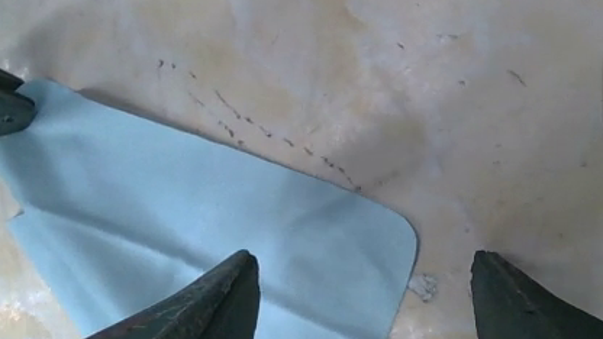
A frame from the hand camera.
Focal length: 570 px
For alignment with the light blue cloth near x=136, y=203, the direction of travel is left.
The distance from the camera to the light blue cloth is 17 centimeters.
